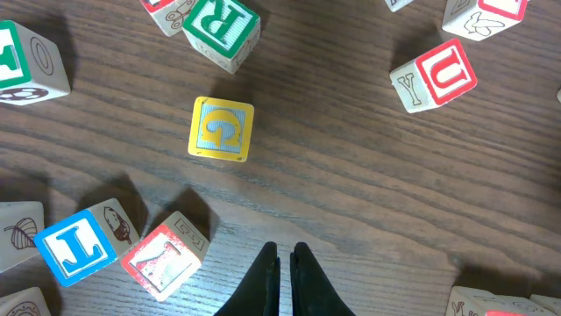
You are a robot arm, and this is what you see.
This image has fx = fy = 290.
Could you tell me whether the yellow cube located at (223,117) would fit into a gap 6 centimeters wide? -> Yes
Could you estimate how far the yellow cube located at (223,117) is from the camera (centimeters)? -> 14.4
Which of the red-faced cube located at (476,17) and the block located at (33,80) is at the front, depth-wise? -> block
